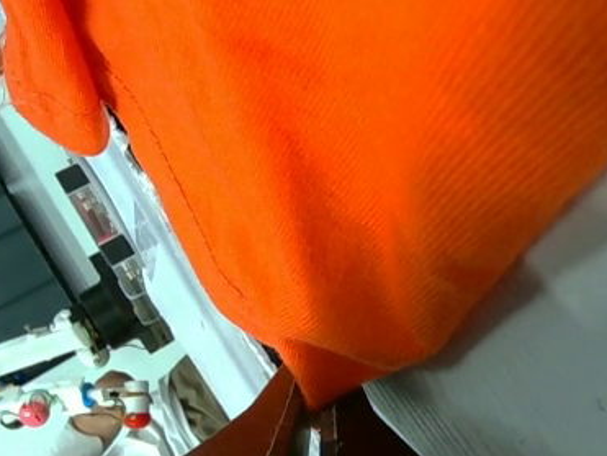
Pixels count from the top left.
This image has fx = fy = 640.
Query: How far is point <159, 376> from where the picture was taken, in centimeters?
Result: Maybe 117.2 cm.
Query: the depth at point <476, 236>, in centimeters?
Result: 5.9 cm.
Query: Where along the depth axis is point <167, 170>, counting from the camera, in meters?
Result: I'd estimate 0.156 m.
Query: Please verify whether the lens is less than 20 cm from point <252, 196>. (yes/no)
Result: Yes.
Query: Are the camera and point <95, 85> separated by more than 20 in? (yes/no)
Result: No.
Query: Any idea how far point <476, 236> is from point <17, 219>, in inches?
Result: Just about 99.2 in.
